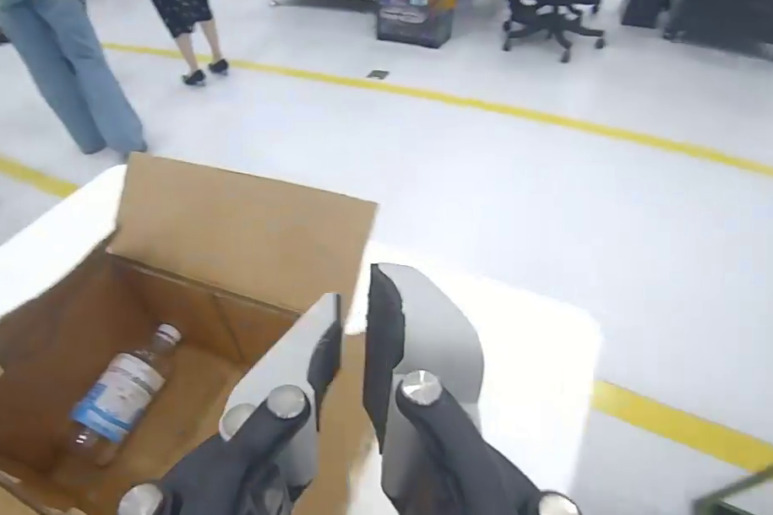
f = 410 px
Scanning this image right to left, as in Arabic, would you reach the bottle @ [123, 392] before or after the centre? Answer: after
Splitting the image down the middle, would the right piece hold less or more of the bottle @ [123, 392] than the left piece? Answer: less
